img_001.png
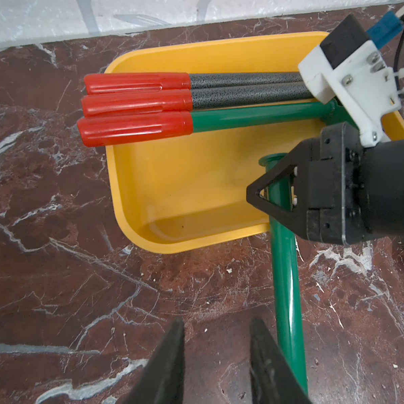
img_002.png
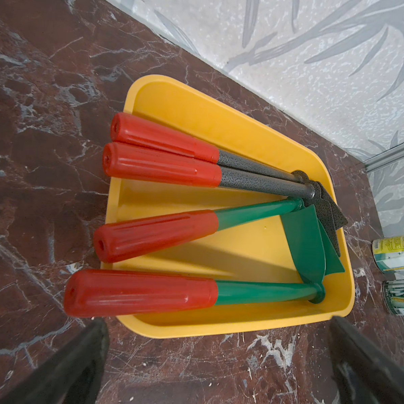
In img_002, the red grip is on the left.
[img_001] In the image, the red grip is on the left.
